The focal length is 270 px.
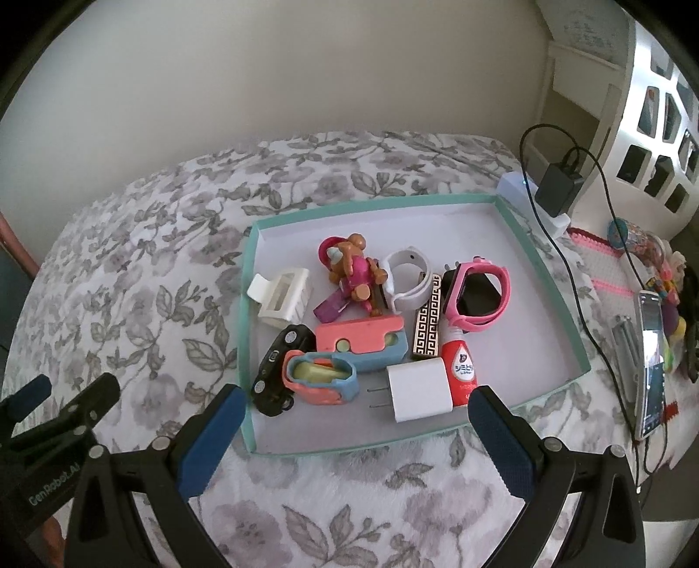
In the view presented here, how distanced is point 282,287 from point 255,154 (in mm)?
346

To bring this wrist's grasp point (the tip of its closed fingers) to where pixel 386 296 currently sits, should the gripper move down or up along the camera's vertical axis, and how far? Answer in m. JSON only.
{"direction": "up", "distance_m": 0.046}

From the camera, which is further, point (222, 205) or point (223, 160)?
point (223, 160)

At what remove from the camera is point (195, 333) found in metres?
0.240

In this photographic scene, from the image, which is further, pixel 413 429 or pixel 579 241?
pixel 579 241

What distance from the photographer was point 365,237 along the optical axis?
11.14 inches

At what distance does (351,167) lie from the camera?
0.365 metres

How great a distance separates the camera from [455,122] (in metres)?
0.436

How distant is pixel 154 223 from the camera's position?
0.343m

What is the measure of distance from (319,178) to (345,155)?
0.250ft

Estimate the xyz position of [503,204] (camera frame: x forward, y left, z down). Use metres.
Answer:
(0.270, -0.179, -0.124)

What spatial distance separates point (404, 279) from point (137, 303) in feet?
1.080

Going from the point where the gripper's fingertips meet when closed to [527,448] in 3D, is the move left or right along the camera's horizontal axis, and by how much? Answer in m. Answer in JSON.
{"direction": "right", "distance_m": 0.050}

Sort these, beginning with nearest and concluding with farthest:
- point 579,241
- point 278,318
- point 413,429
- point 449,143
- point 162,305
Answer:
point 413,429 → point 278,318 → point 162,305 → point 579,241 → point 449,143

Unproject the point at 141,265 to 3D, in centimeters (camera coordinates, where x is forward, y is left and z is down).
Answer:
(29.8, 30.9, -6.1)

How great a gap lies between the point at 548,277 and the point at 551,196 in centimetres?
12.5

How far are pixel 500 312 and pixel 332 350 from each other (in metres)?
0.132

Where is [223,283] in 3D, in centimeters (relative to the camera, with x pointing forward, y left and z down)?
(26.9, 14.4, -2.7)

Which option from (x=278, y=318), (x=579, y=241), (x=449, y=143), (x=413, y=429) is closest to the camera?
(x=413, y=429)

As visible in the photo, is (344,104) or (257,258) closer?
(257,258)

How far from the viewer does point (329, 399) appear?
178 millimetres

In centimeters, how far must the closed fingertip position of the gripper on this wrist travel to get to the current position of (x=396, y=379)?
6.1

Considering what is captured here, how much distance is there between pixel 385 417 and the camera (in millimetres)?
192

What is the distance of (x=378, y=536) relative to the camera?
146mm

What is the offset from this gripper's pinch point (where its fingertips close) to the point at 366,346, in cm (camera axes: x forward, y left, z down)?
(7.2, -0.8, -0.7)

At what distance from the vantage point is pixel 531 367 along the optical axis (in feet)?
0.663

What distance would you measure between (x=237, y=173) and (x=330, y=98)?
0.233m
